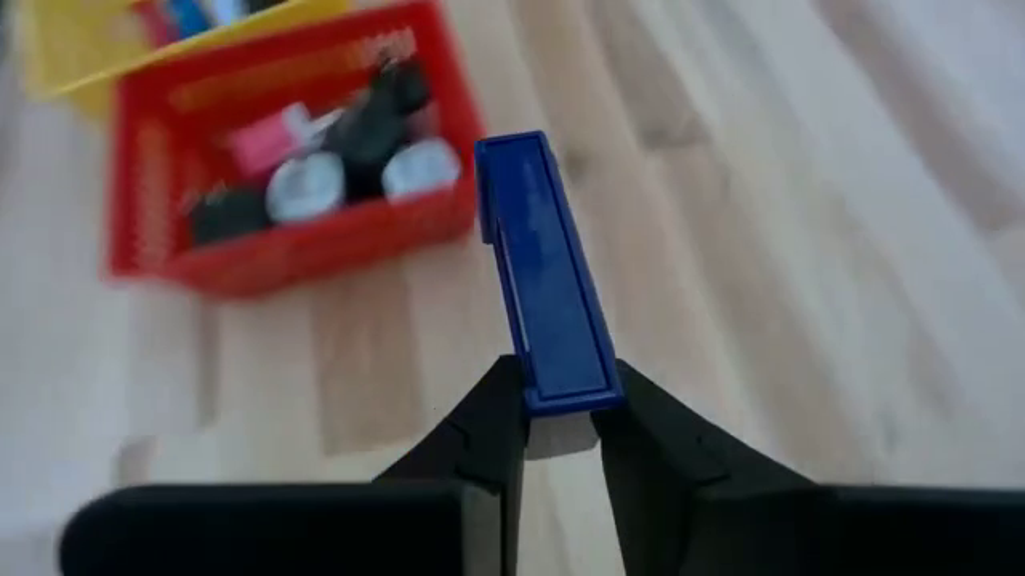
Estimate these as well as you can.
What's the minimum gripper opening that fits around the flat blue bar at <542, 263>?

Looks like 1.5 cm.

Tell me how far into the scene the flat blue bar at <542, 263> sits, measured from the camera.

I'd say 9.4 cm.

